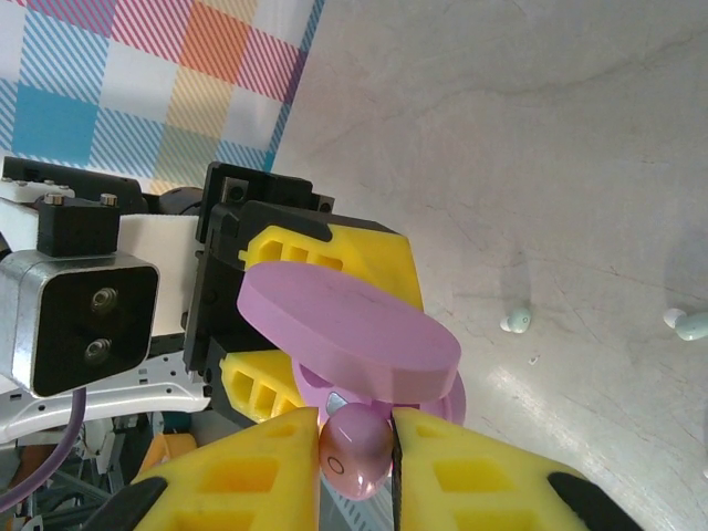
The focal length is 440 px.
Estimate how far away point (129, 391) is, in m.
0.437
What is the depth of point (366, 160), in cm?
53.1
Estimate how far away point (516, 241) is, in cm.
37.1
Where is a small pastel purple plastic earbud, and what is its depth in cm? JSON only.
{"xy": [355, 437], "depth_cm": 8.3}
